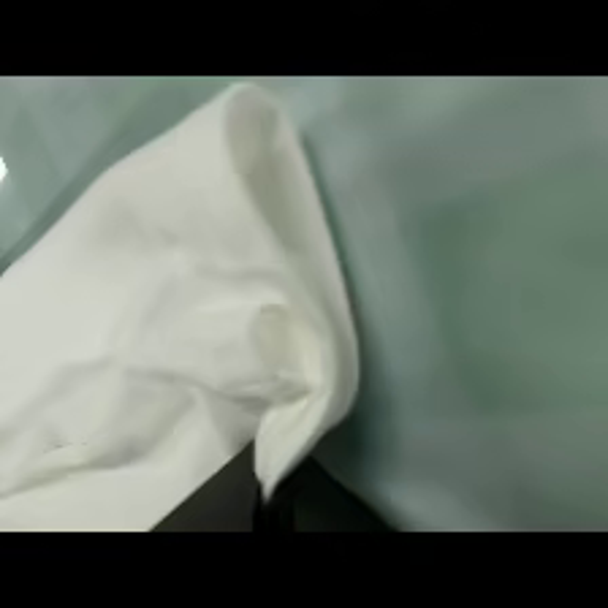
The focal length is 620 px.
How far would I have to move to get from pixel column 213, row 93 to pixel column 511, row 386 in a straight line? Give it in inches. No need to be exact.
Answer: Approx. 4 in
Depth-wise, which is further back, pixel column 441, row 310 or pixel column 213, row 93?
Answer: Pixel column 213, row 93
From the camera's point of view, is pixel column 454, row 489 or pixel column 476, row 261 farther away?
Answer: Pixel column 454, row 489
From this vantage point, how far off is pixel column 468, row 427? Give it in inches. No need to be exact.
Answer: Approx. 5 in
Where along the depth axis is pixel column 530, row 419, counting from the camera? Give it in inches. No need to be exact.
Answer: Approx. 5 in
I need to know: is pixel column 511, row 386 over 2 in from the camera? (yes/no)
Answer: Yes
